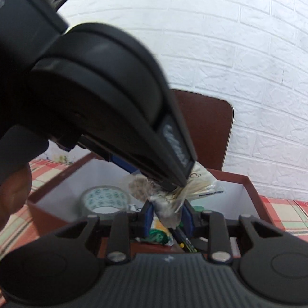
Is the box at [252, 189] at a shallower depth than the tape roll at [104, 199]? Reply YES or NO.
YES
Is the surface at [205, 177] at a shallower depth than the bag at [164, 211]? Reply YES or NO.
NO
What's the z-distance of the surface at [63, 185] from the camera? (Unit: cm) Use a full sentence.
The range from the camera to the surface at [63, 185] is 22.7 centimeters.
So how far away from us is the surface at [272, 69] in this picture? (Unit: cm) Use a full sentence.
The camera is separated from the surface at [272, 69] by 36.0 centimeters.
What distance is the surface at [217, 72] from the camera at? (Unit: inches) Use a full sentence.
The surface at [217, 72] is at a depth of 15.5 inches.
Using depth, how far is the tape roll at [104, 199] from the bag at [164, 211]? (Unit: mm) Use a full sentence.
The distance from the tape roll at [104, 199] to the bag at [164, 211] is 223 millimeters.
